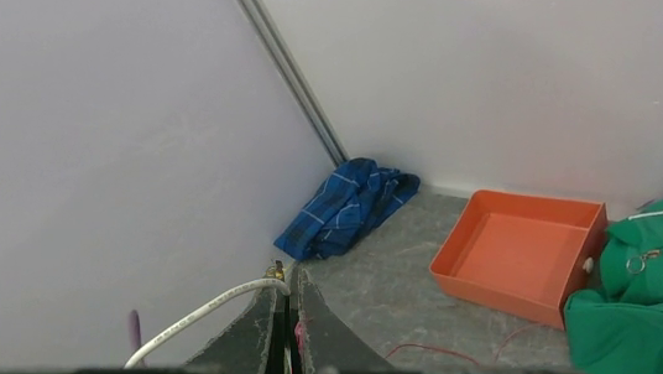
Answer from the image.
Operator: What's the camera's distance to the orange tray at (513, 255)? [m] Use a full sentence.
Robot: The distance between the lens and the orange tray at (513, 255) is 0.763 m.
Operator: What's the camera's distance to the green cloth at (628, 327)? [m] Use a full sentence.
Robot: The distance between the lens and the green cloth at (628, 327) is 0.547 m.
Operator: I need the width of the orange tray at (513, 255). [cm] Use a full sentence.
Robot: Width-wise, the orange tray at (513, 255) comes in at 20.3 cm.
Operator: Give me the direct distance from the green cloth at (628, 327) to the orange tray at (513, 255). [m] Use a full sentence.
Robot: In the real scene, the green cloth at (628, 327) and the orange tray at (513, 255) are separated by 0.227 m, point to point.
